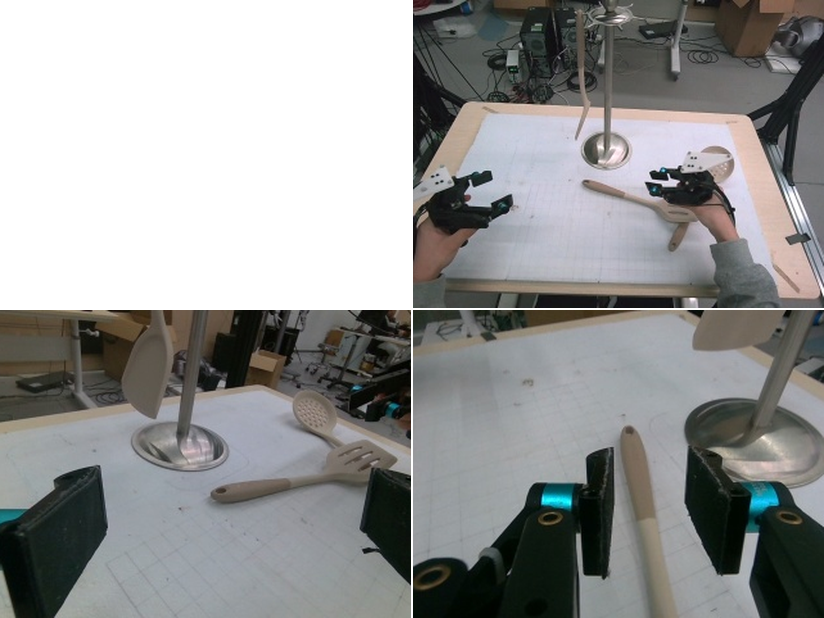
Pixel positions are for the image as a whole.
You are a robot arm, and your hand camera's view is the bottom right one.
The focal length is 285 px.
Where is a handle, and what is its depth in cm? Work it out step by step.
Pixel: (638, 481)
Edge pixels: (638, 524), (658, 520)
Size in the image = √((658 − 638)² + (524 − 520)²) = 20 px
Physical size ≈ 1.6 cm
Depth = focal length × physical size ÷ size in the image = 285 × 1.6 ÷ 20 = 22.8 cm
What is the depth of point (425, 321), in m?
2.155
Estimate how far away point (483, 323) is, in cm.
200.2
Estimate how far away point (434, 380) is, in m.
0.411
